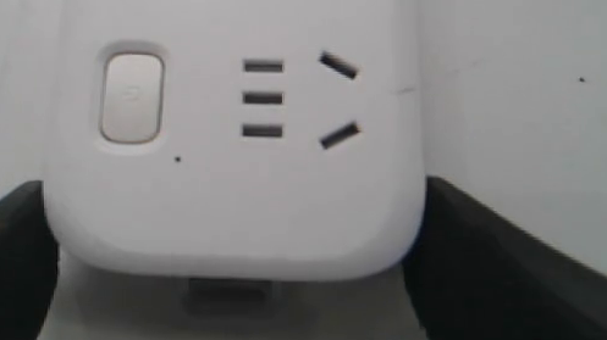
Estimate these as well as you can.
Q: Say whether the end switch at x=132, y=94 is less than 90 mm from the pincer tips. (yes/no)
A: Yes
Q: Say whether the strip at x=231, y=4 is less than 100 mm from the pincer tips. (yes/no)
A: Yes
